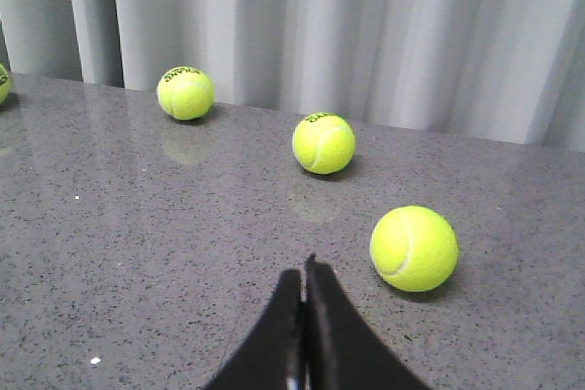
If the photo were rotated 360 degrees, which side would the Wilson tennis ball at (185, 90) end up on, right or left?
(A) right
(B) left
B
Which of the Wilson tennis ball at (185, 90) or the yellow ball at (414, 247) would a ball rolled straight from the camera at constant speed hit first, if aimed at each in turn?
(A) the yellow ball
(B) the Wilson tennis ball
A
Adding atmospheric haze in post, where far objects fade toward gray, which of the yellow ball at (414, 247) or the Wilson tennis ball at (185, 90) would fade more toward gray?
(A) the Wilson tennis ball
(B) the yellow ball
A
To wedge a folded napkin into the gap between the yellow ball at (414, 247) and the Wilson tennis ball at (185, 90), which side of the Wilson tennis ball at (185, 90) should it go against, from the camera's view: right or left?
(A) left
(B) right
B
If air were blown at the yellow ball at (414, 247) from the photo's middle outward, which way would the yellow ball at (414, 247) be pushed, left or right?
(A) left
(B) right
B
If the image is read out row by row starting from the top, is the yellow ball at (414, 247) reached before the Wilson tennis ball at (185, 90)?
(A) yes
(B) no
B
